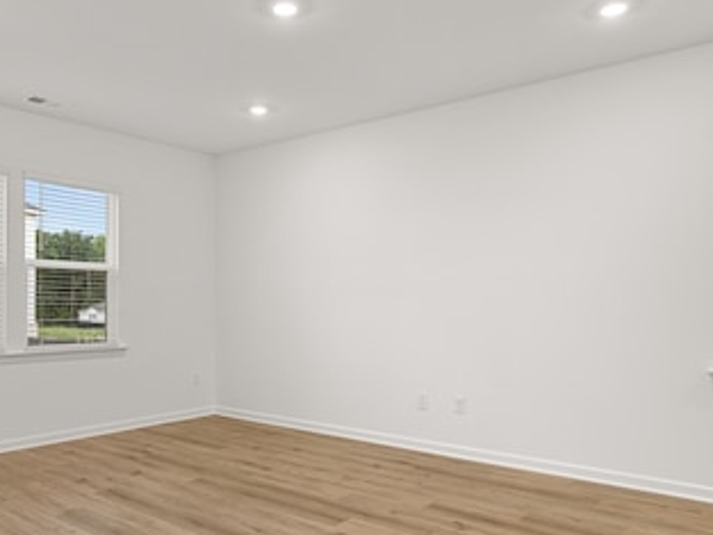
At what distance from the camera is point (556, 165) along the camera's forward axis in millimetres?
4302

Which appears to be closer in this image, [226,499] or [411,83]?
[226,499]

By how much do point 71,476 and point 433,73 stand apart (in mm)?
3757

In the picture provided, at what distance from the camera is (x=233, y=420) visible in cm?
579

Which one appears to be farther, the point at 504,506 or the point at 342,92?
the point at 342,92

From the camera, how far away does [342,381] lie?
5.22 metres

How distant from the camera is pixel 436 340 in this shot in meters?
4.72

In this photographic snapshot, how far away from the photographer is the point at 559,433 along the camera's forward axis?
4.14 meters

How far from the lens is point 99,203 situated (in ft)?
17.2

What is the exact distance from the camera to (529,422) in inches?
167

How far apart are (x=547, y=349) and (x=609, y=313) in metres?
0.47

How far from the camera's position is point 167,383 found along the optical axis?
5652mm

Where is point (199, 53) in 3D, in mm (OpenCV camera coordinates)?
(-1023, -1344, 3700)

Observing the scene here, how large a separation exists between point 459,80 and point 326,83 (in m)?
0.94

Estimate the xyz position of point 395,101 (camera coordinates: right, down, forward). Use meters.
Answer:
(0.27, -1.29, 4.76)

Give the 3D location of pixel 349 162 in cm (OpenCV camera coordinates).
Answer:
(-10, -92, 534)

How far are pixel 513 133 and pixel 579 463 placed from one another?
2386 mm

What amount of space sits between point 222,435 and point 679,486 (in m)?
3.47

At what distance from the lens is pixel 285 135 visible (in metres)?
5.65

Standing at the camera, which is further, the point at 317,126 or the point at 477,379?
the point at 317,126

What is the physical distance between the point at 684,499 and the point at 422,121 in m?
3.25

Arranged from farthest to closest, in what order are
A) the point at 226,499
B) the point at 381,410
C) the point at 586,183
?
the point at 381,410 > the point at 586,183 > the point at 226,499

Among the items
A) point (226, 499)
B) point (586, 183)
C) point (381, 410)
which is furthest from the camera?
point (381, 410)
